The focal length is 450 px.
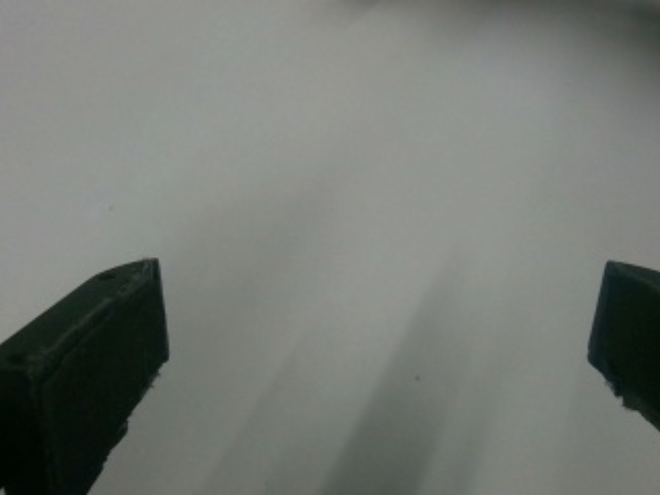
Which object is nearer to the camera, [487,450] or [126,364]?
[126,364]

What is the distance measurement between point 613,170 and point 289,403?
18.3 cm

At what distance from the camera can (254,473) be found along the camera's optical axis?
127 millimetres

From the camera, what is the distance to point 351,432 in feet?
0.445

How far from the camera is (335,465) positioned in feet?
0.428

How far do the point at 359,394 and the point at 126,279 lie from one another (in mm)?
87

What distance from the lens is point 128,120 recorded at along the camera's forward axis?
196 mm

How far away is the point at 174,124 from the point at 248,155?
37 mm

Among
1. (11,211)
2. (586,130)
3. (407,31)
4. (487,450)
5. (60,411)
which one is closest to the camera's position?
(60,411)

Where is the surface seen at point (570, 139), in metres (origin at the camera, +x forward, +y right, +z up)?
(0.216, 0.118, 0.053)

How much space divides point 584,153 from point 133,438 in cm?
22.1

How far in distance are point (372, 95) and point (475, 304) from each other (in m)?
0.115

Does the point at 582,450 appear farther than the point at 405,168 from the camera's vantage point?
No

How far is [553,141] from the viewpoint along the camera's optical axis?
0.705 ft

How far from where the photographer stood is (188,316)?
0.151m

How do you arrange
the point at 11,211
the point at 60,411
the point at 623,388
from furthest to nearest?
the point at 11,211 → the point at 623,388 → the point at 60,411

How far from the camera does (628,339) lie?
0.266 ft

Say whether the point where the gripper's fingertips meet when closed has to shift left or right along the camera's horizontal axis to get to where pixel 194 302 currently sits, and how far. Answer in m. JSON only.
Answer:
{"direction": "left", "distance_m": 0.058}

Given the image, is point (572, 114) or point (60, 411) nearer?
point (60, 411)

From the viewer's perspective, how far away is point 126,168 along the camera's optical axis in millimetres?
182

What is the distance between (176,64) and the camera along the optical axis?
0.219m

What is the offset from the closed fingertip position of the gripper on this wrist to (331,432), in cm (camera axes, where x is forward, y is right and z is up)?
(2.2, -1.1, -4.8)

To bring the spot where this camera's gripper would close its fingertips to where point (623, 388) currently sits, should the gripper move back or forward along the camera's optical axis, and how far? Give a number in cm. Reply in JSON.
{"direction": "back", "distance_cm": 3.1}

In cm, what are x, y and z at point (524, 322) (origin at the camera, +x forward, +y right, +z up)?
(16.1, 7.1, -2.7)

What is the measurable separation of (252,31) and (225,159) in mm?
93

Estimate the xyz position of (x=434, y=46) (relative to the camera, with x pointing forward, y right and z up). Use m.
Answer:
(0.247, 0.058, 0.112)

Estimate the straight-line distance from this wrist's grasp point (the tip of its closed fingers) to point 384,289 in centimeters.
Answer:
5.1
